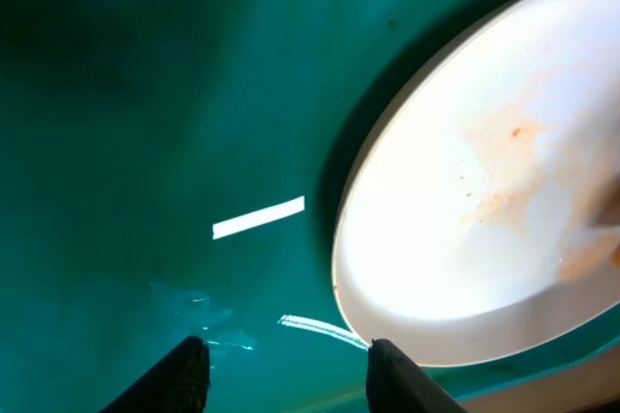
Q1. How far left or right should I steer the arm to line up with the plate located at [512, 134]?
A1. right by 8.6 cm

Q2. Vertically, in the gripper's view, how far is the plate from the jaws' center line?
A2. up by 3.6 cm

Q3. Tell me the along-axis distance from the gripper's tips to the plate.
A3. 7.7 cm

